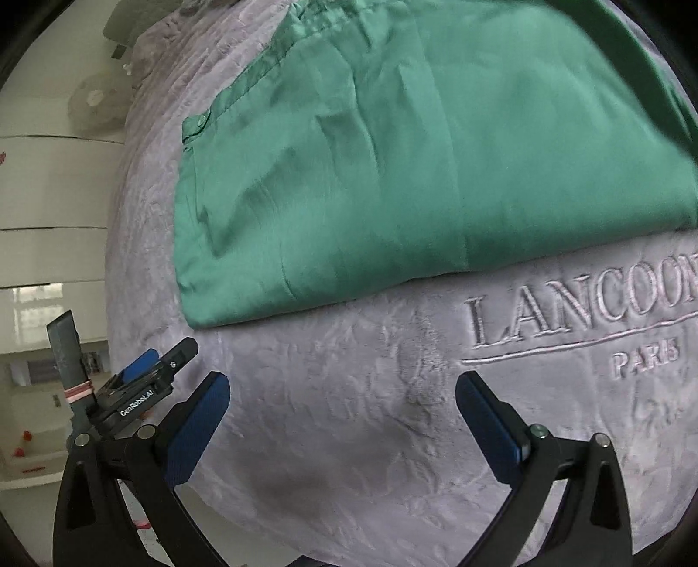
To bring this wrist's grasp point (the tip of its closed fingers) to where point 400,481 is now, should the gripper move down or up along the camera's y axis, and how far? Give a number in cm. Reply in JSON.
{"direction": "down", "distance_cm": 11.8}

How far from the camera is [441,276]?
0.578ft

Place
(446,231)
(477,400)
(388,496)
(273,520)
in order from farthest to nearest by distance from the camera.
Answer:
(273,520), (388,496), (446,231), (477,400)

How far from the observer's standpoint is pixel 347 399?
0.216 meters

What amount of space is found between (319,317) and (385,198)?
12.1cm

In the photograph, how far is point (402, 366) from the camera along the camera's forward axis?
0.189 m

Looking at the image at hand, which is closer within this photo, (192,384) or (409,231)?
(409,231)

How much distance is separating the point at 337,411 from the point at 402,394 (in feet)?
0.223

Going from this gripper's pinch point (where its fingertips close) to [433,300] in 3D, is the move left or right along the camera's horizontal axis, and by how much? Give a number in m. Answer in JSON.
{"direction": "right", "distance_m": 0.059}

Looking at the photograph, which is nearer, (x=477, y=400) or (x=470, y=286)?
(x=477, y=400)

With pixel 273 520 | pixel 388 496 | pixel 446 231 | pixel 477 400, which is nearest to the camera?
pixel 477 400

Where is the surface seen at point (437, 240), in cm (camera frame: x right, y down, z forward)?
(4.9, -2.9, 13.5)

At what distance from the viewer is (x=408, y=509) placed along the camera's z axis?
17.3 cm

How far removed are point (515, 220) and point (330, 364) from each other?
0.181 meters

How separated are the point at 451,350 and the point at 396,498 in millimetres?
143

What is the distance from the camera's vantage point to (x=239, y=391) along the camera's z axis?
0.959ft

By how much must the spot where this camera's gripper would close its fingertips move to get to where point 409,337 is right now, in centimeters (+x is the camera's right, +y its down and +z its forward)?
(4.5, -0.6, 5.9)

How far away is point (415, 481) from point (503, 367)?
0.383 feet

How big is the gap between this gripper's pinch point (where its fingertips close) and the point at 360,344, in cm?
8.3

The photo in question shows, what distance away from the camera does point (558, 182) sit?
0.308 feet

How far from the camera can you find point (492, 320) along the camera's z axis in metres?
0.156

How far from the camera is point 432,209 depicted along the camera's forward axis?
13.4 cm

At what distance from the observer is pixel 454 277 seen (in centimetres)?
17.1

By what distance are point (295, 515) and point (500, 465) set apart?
0.335m

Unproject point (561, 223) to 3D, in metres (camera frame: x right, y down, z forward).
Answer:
(0.105, -0.035, 0.096)

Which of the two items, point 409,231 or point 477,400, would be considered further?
point 409,231

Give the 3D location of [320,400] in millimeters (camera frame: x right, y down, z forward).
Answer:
(-24, 96, 232)
